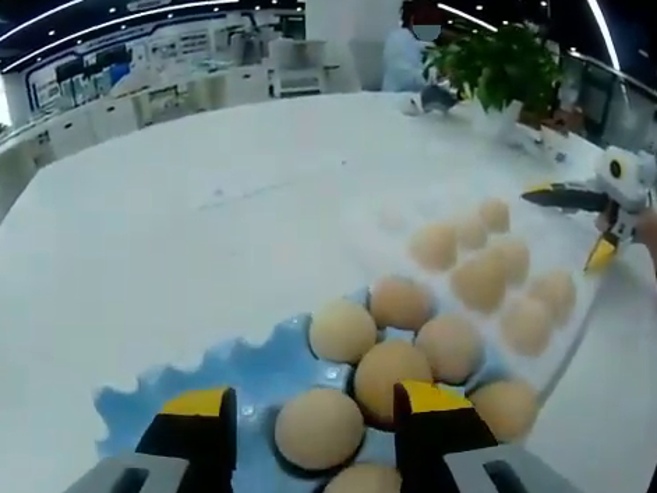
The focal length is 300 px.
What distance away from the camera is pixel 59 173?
1.656ft

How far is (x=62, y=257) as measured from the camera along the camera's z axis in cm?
26.1

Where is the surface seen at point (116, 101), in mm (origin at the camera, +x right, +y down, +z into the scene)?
(-1654, -1170, 1683)

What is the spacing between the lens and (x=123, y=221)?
32.5cm

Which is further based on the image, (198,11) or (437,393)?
(198,11)

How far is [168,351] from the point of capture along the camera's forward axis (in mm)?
187

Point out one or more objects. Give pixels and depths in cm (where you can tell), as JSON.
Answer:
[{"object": "standing person", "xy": [409, 28], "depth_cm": 127.6}, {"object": "white tray", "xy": [576, 335]}, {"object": "round white table", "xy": [172, 218], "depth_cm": 32.8}, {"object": "blue egg tray", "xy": [169, 381], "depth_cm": 14.0}, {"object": "potted plant", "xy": [500, 56], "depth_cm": 51.2}]

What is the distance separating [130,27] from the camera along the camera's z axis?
349.4cm

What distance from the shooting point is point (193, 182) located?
0.408m

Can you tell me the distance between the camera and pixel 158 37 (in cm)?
385.1

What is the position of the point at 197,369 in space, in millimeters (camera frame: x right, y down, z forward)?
(-76, 72, 151)

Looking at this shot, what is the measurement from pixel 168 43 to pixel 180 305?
6.149 metres

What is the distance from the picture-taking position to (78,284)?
9.05 inches

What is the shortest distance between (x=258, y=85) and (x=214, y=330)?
8.532 ft

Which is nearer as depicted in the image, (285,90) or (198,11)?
(285,90)

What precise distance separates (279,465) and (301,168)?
40.2cm

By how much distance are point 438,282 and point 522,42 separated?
0.690m
